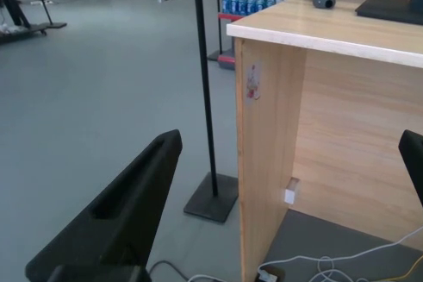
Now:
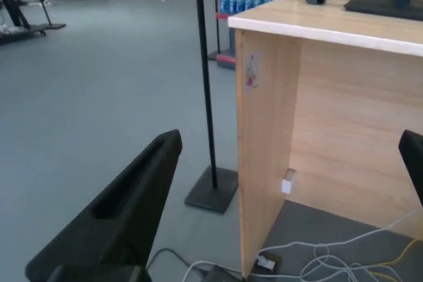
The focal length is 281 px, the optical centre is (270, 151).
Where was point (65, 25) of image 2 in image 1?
[66, 24]
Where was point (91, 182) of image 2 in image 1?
[88, 188]
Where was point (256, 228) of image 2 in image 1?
[257, 243]
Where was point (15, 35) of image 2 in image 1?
[15, 35]
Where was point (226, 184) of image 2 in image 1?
[226, 192]
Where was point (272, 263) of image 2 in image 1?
[274, 277]
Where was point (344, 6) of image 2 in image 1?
[355, 11]
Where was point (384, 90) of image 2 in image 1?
[395, 99]
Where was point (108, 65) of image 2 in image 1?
[109, 66]
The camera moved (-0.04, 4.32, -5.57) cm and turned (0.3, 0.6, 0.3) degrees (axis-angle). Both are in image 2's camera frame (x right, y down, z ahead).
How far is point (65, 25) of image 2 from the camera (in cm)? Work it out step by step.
Match in image 1: (66, 24)
Lens distortion: small
Without the rotation = (66, 24) rotated by (-0.3, -0.6, -0.3) degrees = (61, 26)
Disparity in x = 61 − 65 = -4 px, too small to triangulate
Depth by eye ≈ 341.1 cm
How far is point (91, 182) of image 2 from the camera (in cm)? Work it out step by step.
Match in image 1: (88, 188)
Lens distortion: small
Without the rotation = (88, 188) rotated by (-0.3, -0.6, -0.3) degrees = (84, 191)
Disparity in y = 191 − 182 = 9 px, too small to triangulate
Depth by eye ≈ 153.9 cm
